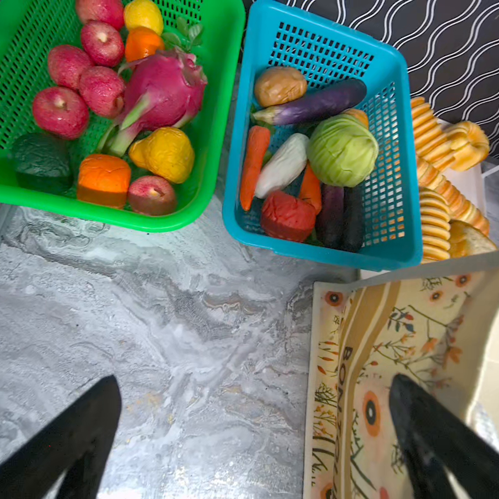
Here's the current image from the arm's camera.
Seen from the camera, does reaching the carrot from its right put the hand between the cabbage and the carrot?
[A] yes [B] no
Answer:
A
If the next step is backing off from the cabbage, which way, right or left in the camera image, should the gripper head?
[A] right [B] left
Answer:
B
